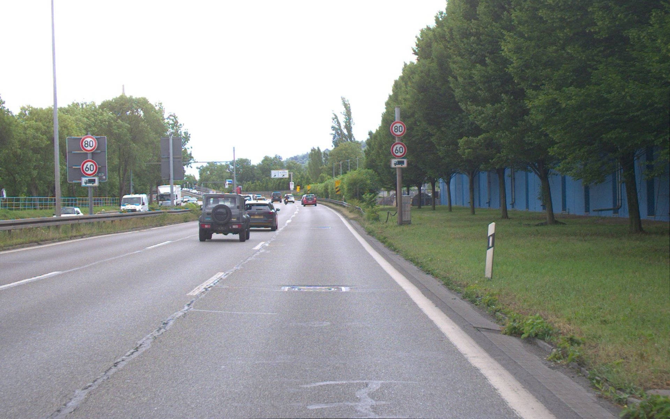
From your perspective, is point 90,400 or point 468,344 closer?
point 90,400

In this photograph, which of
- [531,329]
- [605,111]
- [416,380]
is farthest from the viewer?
[605,111]

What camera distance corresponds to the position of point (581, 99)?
2395 centimetres

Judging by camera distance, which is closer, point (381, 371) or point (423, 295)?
point (381, 371)

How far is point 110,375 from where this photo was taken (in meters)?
10.2

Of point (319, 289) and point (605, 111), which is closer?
point (319, 289)

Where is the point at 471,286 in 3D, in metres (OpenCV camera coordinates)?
(2.36, 1.37, 20.28)

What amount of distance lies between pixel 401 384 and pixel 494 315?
6624 millimetres

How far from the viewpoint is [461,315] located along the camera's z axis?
52.4 ft

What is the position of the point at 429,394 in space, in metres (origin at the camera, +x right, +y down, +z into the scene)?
(0.76, 1.48, 9.46)

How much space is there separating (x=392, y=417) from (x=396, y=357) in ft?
10.4

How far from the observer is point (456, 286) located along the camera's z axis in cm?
2122

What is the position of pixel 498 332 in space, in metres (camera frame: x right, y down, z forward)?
(1.96, 1.49, 14.16)

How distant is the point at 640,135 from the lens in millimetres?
23249

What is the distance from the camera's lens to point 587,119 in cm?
2400

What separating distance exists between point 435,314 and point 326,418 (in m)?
7.84

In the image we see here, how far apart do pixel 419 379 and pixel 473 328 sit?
4315 millimetres

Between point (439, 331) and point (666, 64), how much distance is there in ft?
32.2

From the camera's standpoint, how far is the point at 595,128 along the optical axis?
24730 millimetres

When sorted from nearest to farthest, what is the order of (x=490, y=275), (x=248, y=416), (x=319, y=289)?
1. (x=248, y=416)
2. (x=319, y=289)
3. (x=490, y=275)

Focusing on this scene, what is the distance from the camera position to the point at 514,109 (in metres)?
36.1

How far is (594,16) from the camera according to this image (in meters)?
25.9

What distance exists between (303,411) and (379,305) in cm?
863
